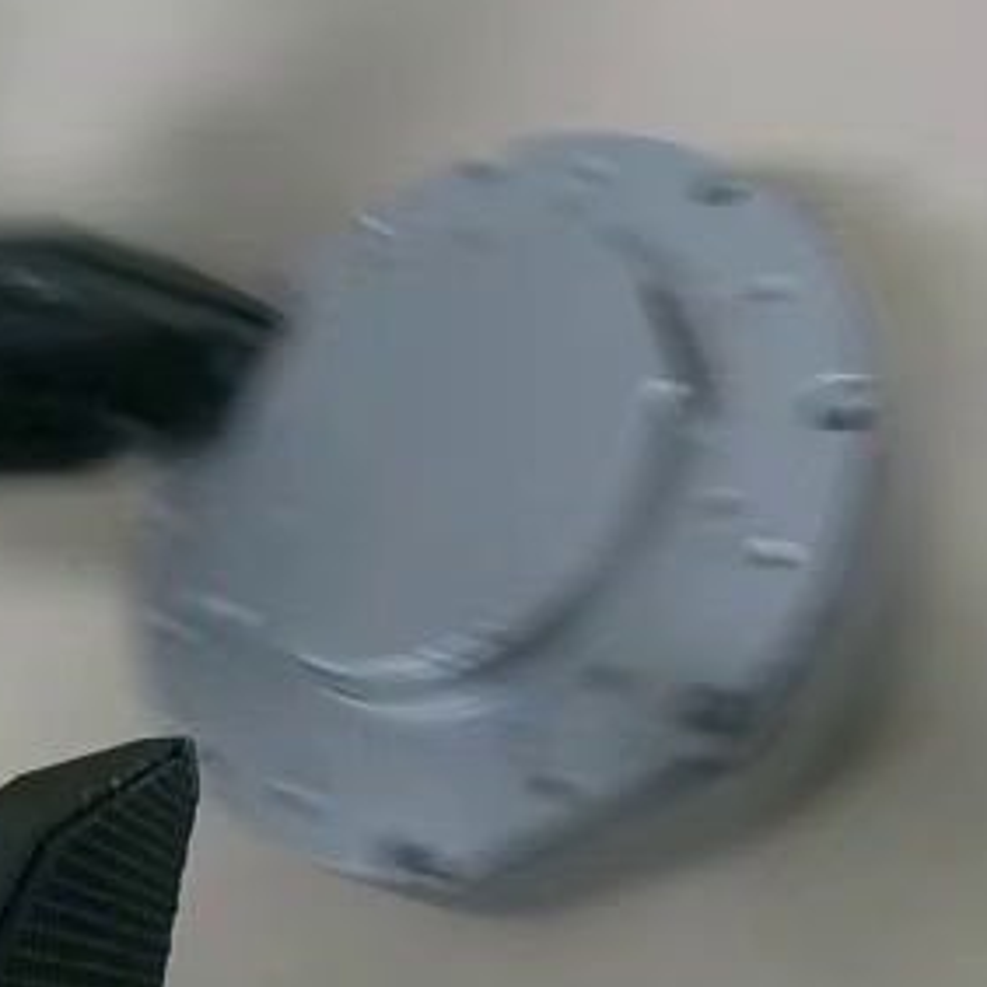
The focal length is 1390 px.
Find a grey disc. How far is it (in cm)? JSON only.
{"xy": [502, 565], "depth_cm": 14.5}
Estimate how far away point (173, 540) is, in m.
0.17
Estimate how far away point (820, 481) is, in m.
0.14
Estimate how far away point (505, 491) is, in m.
0.15
